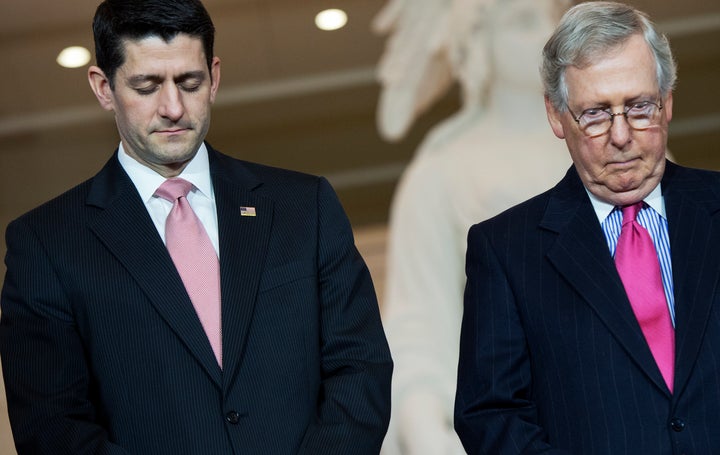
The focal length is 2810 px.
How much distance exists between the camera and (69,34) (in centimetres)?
1087

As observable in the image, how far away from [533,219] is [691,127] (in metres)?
5.42

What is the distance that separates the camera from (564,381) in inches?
202

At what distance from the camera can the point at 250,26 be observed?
10.8 metres

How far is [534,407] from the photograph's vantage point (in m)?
5.24

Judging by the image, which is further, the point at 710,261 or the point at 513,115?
the point at 513,115

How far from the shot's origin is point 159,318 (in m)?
5.29

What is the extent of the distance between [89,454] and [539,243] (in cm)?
95

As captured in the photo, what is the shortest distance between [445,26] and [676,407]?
18.4 feet

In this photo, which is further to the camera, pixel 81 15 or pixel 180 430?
pixel 81 15

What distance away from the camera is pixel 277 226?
219 inches

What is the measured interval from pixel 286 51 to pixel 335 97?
276 millimetres

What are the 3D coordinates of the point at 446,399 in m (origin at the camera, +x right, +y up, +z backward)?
(0.29, -0.58, -9.53)

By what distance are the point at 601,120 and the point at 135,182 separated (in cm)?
101

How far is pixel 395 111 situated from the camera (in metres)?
10.8

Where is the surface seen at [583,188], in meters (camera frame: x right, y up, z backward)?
(0.43, 0.08, -5.41)

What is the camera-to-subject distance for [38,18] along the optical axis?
35.9 feet

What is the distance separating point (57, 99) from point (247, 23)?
79 centimetres

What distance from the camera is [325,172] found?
1073 cm

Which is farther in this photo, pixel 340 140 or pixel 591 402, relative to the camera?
pixel 340 140

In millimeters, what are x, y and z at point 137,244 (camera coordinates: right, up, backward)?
(-428, -33, -5398)
